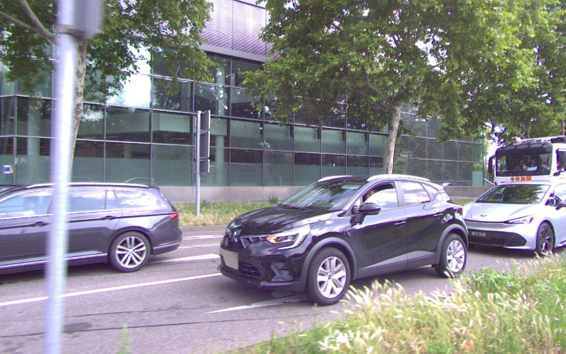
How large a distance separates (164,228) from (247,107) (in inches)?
806

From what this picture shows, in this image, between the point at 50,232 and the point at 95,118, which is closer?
the point at 50,232

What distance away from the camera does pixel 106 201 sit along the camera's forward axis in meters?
6.28

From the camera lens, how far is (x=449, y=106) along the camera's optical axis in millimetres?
24374

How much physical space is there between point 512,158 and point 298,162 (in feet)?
191

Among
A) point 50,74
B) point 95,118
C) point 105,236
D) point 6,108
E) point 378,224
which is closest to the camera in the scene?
point 378,224

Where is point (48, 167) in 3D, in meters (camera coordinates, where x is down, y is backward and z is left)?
(-0.45, -19.42, 12.09)

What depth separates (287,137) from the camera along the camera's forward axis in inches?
1446

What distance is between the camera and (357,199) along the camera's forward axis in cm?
223

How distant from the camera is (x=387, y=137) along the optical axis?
45933mm

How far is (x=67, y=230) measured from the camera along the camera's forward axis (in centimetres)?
571

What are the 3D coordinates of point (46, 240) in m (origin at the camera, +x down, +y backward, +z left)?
(0.91, -5.66, 3.54)

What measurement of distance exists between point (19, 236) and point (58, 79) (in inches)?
463

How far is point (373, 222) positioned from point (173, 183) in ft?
12.4

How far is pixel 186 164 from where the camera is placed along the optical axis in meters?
64.9

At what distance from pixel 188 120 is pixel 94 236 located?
90.6 feet

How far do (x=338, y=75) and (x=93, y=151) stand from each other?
21263 millimetres

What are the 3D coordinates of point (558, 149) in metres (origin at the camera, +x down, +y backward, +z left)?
(-1.04, -15.94, -10.73)

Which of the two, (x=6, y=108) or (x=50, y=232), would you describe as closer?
(x=50, y=232)

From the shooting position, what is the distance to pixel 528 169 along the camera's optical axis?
1678 cm

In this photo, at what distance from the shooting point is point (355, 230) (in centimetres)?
549

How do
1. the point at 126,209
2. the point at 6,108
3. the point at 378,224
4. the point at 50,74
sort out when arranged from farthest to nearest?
the point at 6,108, the point at 50,74, the point at 126,209, the point at 378,224

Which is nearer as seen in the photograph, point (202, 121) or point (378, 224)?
point (378, 224)
